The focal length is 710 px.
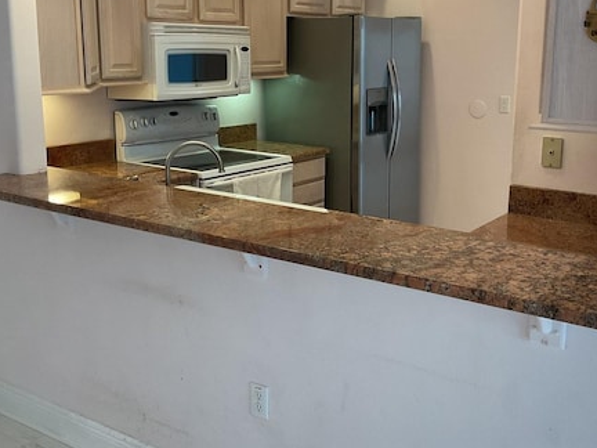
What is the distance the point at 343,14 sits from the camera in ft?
15.3

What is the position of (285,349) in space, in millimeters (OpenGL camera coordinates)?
(-35, -351, -2019)

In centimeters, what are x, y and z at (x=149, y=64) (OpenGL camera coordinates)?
(-72, 77, -344)

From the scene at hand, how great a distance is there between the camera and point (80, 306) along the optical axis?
256 cm

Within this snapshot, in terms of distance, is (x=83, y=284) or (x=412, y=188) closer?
(x=83, y=284)

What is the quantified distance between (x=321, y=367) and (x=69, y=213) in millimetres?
865

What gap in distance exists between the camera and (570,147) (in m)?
2.34

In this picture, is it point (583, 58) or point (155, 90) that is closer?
point (583, 58)

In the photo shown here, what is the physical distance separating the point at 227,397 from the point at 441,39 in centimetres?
319

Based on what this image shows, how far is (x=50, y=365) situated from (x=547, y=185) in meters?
1.94

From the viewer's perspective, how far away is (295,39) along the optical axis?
4317mm

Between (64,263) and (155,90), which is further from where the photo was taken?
(155,90)

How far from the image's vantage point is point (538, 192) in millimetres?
2434

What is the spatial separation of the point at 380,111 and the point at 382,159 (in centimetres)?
30

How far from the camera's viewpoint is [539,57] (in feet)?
7.31

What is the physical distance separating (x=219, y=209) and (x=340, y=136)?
2.29 metres

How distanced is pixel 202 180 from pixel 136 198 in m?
1.23

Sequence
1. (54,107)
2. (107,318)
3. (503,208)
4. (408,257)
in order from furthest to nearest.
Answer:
(503,208) > (54,107) > (107,318) > (408,257)

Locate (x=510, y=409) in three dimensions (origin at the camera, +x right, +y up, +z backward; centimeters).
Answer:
(50, -44, -166)

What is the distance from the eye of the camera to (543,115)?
2.07 m

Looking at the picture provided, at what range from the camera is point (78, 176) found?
2586mm

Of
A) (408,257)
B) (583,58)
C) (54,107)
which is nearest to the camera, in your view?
(408,257)

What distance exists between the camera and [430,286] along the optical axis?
1434mm
